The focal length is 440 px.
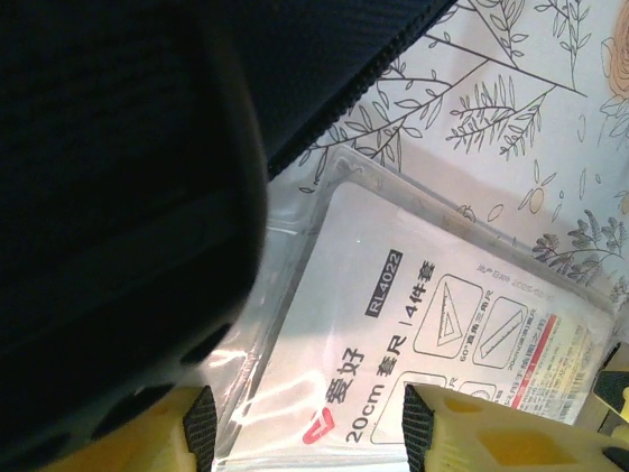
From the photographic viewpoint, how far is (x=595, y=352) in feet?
0.758

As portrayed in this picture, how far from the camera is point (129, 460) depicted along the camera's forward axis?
61mm

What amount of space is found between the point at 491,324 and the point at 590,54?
0.099m

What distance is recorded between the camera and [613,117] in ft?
0.583

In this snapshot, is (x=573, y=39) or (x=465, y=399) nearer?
(x=465, y=399)

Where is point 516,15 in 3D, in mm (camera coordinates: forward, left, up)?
(123, -56, 61)

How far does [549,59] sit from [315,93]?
9.6 cm

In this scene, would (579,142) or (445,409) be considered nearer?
(445,409)

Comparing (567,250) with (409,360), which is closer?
(409,360)

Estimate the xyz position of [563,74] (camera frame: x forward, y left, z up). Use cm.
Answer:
(14.6, -8.2, 5.3)

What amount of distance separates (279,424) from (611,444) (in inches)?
2.65

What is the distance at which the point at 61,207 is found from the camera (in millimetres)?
53

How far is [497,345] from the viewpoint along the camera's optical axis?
15.4 centimetres

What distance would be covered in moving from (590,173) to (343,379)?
0.139 metres

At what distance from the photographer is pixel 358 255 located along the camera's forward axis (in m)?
0.106

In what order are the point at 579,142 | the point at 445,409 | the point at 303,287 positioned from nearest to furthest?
the point at 445,409, the point at 303,287, the point at 579,142

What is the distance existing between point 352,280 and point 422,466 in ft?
0.139

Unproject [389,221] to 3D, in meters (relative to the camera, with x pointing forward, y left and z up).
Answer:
(0.111, -0.019, 0.004)

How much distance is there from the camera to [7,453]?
0.051 metres

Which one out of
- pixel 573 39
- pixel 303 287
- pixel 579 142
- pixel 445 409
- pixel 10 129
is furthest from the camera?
pixel 579 142

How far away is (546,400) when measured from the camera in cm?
19.7

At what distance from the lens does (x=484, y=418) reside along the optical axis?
0.241ft

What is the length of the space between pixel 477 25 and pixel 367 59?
4.2 cm
